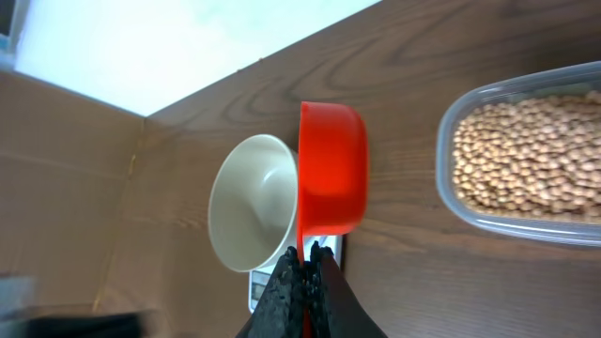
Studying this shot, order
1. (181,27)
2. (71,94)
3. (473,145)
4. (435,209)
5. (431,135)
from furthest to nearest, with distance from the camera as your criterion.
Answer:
(71,94) > (181,27) > (431,135) > (435,209) > (473,145)

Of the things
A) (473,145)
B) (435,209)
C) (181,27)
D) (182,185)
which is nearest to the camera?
(473,145)

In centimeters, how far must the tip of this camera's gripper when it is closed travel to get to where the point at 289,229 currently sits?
21.9

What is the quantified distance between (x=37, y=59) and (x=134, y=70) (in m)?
0.243

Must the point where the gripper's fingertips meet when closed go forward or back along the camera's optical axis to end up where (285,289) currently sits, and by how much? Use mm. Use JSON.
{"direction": "back", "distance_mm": 21}

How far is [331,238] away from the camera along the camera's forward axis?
1.221 feet

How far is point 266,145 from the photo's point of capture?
15.32 inches

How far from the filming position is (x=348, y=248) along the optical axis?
14.82 inches

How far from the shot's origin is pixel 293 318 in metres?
0.062

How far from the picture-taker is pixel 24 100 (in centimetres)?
81.6

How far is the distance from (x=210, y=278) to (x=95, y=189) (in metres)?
0.606

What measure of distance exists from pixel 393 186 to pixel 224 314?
1.162ft

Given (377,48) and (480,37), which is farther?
(377,48)

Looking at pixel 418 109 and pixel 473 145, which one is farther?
pixel 418 109

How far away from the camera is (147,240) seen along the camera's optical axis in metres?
0.779

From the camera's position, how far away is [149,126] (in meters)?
0.988

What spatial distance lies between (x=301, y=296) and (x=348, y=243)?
0.320 m

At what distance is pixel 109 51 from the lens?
65.7 cm

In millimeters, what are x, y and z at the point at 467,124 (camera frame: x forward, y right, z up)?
(257, 144, 37)

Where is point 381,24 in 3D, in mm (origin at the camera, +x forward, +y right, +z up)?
(431, 119, 203)

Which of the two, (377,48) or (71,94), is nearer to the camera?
(377,48)

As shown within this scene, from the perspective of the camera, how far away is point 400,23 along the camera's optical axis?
0.410 meters

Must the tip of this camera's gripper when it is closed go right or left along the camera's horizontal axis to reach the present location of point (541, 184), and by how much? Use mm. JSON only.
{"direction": "right", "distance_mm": 178}

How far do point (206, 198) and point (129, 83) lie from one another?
418 millimetres

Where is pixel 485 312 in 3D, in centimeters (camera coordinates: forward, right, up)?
(26.7, 16.6, -12.8)

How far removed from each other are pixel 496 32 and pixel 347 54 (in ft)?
0.642

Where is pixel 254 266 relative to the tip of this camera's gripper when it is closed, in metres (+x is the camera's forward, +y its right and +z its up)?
(0.262, -0.050, -0.081)
